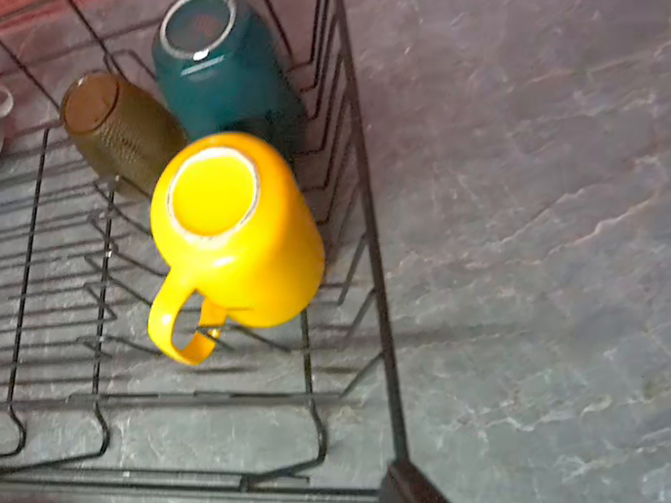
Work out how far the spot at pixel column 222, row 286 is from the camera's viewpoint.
approximately 11.6 inches

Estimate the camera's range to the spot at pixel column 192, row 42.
approximately 12.1 inches

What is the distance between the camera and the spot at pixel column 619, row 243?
approximately 14.8 inches

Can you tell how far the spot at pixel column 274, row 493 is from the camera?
approximately 13.4 inches

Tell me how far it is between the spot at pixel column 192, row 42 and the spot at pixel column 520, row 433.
approximately 10.3 inches

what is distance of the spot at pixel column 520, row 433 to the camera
approximately 14.1 inches

